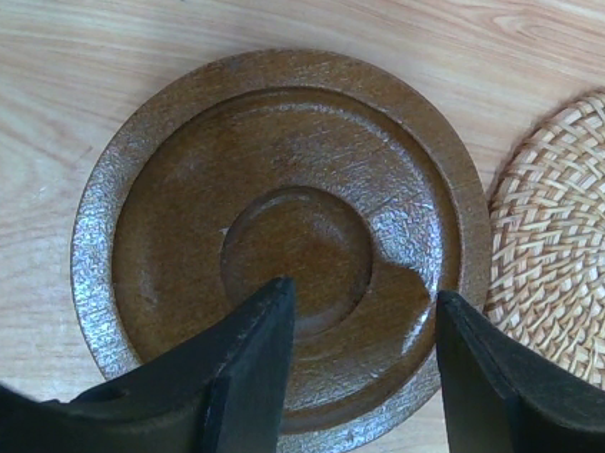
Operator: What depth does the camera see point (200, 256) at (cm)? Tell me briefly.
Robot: About 14.4 centimetres from the camera.
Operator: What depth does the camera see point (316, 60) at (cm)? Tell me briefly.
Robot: About 14.0 centimetres from the camera.
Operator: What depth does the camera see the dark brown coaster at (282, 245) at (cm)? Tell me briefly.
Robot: About 15.0 centimetres from the camera.
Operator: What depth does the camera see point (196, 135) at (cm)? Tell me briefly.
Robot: About 14.0 centimetres from the camera.
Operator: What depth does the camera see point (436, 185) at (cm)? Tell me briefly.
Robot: About 15.1 centimetres from the camera.
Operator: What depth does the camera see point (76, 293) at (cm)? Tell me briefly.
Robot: About 13.8 centimetres from the camera.
